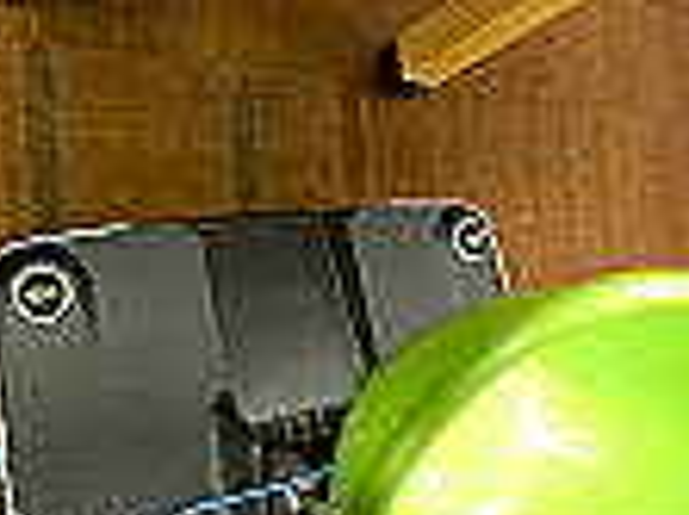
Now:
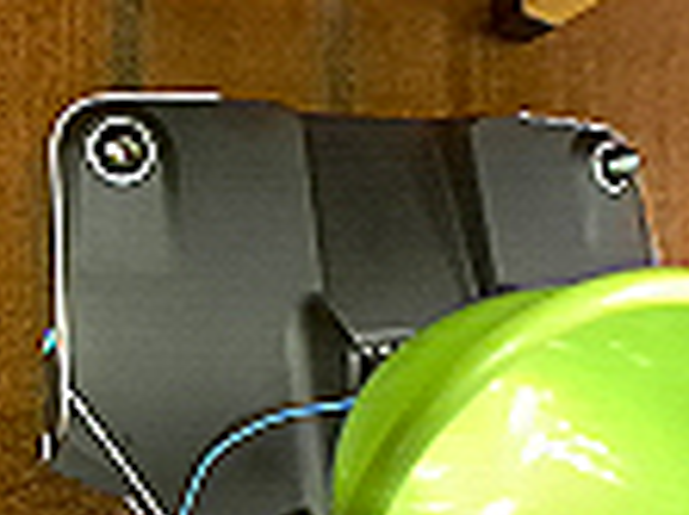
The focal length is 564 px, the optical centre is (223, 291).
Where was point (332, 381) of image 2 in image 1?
[238, 474]
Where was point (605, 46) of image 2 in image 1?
[479, 92]
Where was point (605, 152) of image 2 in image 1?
[461, 229]
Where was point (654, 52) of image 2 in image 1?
[523, 92]
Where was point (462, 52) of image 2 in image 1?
[353, 112]
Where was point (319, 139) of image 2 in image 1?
[220, 242]
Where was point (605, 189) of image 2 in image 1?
[464, 258]
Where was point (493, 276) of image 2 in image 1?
[374, 349]
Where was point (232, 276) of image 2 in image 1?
[150, 386]
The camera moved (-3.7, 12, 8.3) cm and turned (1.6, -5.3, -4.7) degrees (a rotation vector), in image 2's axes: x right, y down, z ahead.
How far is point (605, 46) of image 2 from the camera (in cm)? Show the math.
Match in image 1: (479, 92)
Lens distortion: small
Without the rotation = (479, 92) rotated by (-1.6, 5.3, 4.7) degrees = (558, 125)
Parallax in y = 125 − 46 = 79 px
Pixels from centre = 125 − 291 = -166 px
Depth = (focal length × move down − pixels from centre × move ahead) ÷ parallax = (564 × 12 − (-166) × 8.3) ÷ 79 = (6768 − (-1377.8)) ÷ 79 = 8145.8 ÷ 79 = 103.1 cm
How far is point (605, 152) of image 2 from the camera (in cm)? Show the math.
Match in image 1: (461, 229)
Lens distortion: small
Without the rotation = (461, 229) rotated by (-1.6, 5.3, 4.7) degrees = (528, 265)
Parallax in y = 265 − 152 = 113 px
Pixels from centre = 265 − 291 = -26 px
Depth = (focal length × move down − pixels from centre × move ahead) ÷ parallax = (564 × 12 − (-26) × 8.3) ÷ 113 = (6768 − (-215.8)) ÷ 113 = 6983.8 ÷ 113 = 61.8 cm
